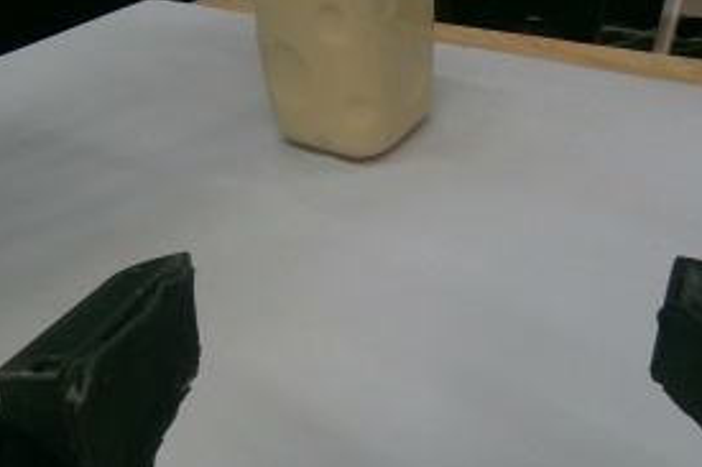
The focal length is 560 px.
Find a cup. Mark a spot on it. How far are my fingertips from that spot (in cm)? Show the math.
Where the fingertips would meet: at (412, 287), depth: about 11.2 cm
Cup: at (340, 1), depth: about 26.2 cm
Ahead = object depth - fingertip depth = 26.2 - 11.2 = 15.0 cm
Right of the fingertips: about -2.2 cm
Down from the fingertips: about -12.7 cm
Distance = sqrt(ahead^2 + right^2 + down^2) = sqrt(15.0^2 + (-2.2)^2 + (-12.7)^2) = 19.8 cm
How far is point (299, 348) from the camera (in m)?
0.223
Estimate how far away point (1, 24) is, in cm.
72.7
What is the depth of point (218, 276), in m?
0.260
